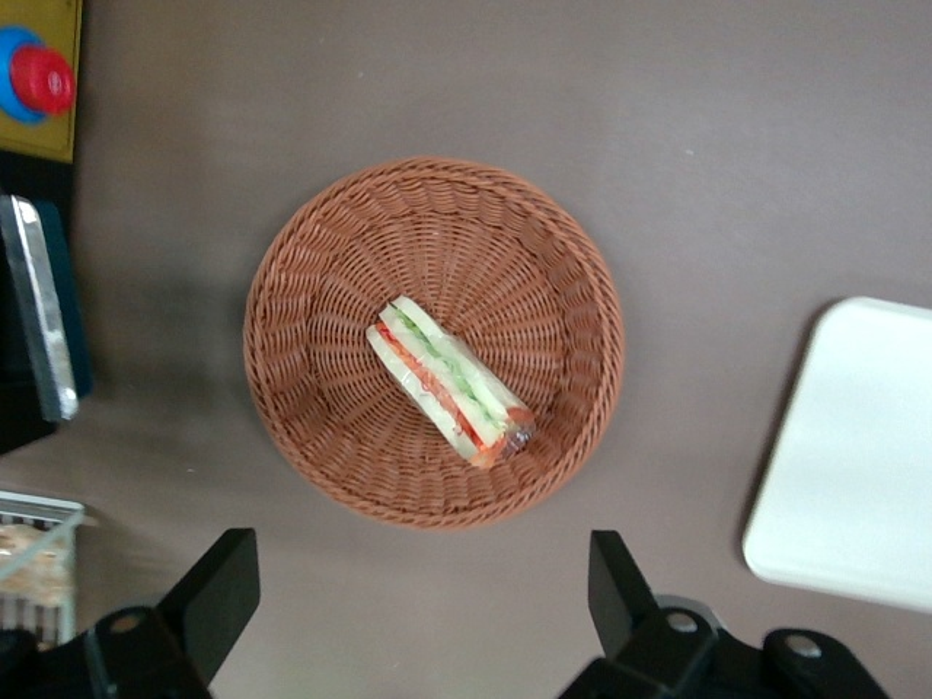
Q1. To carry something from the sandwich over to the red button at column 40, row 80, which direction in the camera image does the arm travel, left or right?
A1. left

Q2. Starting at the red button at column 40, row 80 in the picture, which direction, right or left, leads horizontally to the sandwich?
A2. right

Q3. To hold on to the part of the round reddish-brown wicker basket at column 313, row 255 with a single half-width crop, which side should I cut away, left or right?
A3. right

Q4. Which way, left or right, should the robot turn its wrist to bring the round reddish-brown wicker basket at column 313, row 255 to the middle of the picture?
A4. left

